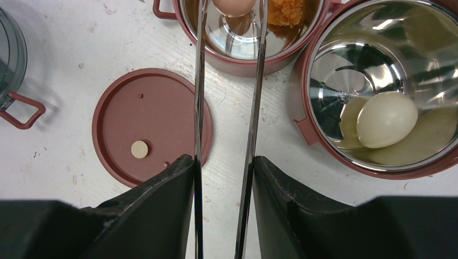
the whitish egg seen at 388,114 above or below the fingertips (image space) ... Above.
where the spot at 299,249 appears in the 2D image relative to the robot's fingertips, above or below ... Below.
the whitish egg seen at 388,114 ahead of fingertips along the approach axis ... 7.2 centimetres.
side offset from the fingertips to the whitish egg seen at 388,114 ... 15.8 centimetres to the right.
